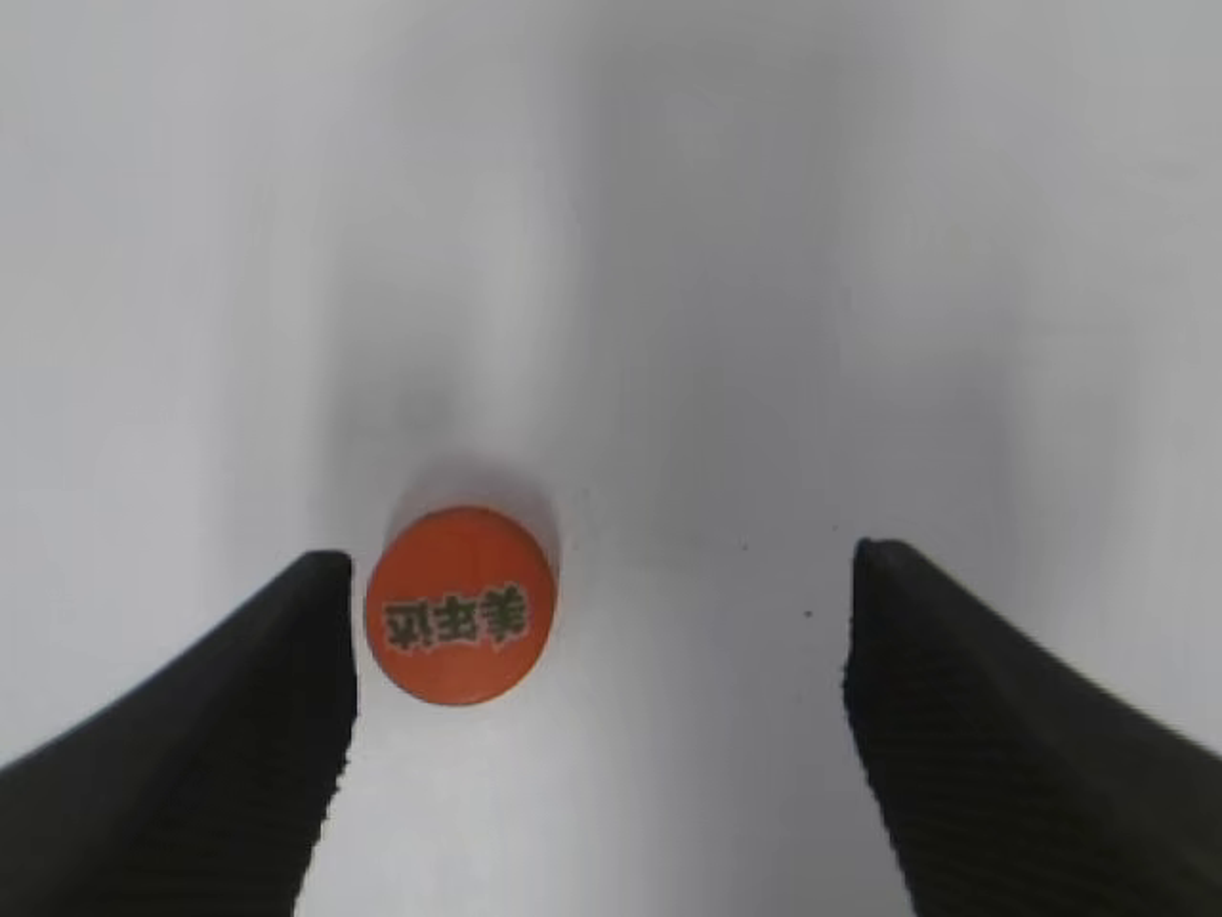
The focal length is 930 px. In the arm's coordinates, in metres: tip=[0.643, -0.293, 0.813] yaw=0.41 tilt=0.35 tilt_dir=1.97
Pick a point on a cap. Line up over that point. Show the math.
Cap: at (461, 604)
Where the gripper would land: (602, 568)
Gap right in the picture: about -0.020 m
Gap up in the picture: about -0.002 m
Picture right, in the arm's axes = (cos(yaw), sin(yaw)) = (cos(0.41), sin(0.41)) = (0.917, 0.399)
Picture up, in the arm's axes = (-sin(yaw), cos(yaw)) = (-0.399, 0.917)
Move = gap right * picture right + gap up * picture up = -0.020 * (0.917, 0.399) + (-0.002) * (-0.399, 0.917) = (-0.018, -0.010) m
New position = tip + move = (0.643, -0.293) + (-0.018, -0.010) = (0.625, -0.303) m
Length of the move = sqrt((-0.018)^2 + (-0.010)^2) = 0.021 m
Lined up already (within 0.02 m)? 0.021 >= 0.02, so no
